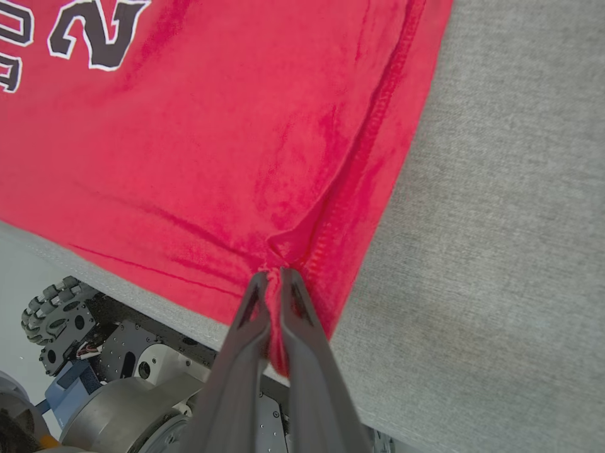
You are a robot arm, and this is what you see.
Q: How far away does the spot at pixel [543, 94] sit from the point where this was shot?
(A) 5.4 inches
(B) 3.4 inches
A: (A)
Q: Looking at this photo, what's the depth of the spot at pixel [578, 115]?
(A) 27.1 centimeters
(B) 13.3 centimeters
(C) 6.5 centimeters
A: (B)
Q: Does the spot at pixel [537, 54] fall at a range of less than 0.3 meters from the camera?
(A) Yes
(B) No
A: (A)
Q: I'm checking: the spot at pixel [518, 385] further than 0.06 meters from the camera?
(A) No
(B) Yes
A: (B)
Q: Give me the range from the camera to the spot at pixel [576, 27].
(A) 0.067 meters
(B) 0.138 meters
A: (B)
